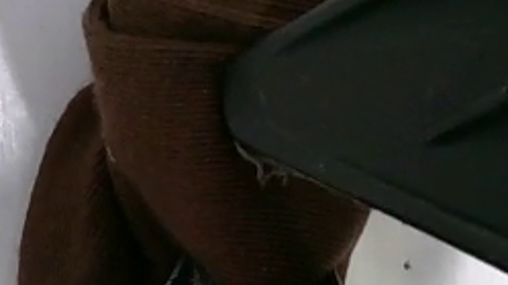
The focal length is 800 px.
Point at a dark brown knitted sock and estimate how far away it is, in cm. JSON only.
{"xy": [147, 184], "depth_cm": 12.7}
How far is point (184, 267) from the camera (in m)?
0.133
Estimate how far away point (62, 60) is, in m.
0.145
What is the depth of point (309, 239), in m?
0.126
